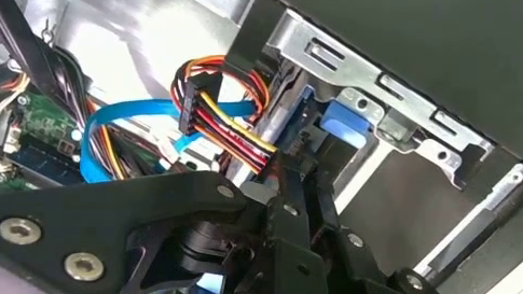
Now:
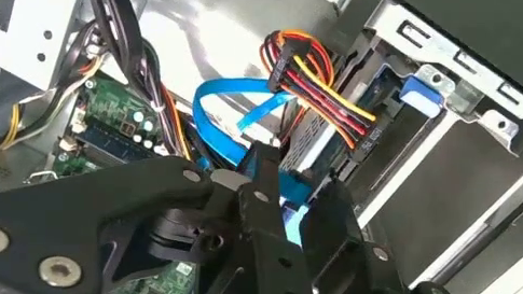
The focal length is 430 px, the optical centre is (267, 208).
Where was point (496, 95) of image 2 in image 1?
[430, 124]
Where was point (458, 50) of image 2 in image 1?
[380, 72]
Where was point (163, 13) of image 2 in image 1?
[99, 23]
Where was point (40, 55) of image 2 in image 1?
out of view
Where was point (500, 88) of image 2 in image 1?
[434, 117]
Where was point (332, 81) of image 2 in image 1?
[268, 101]
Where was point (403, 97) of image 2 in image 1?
[325, 125]
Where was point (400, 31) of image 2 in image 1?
[309, 51]
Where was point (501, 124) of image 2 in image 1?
[442, 155]
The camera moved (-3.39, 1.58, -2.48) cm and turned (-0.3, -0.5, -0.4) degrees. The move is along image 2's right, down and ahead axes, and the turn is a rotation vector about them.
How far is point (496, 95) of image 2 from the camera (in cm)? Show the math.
Same point in image 1: (430, 124)
Lens distortion: small
Without the rotation = (430, 124) rotated by (0.3, 0.5, 0.4) degrees = (435, 123)
Disparity in x = 435 − 496 = -61 px
Pixels from centre = 435 − 267 = 168 px
Depth = (focal length × move right − pixels from centre × move ahead) / disparity = (430 × (-3.39) − 168 × (-2.48)) / (-61) = (-1457.7 − (-416.64)) / (-61) = -1041.06 / (-61) = 17.1 cm
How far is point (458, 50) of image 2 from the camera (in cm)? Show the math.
Same point in image 1: (380, 72)
Lens distortion: small
Without the rotation = (380, 72) rotated by (0.3, 0.5, 0.4) degrees = (385, 70)
Disparity in x = 385 − 458 = -73 px
Pixels from centre = 385 − 267 = 118 px
Depth = (focal length × move right − pixels from centre × move ahead) / disparity = (430 × (-3.39) − 118 × (-2.48)) / (-73) = (-1457.7 − (-292.64)) / (-73) = -1165.06 / (-73) = 16.0 cm
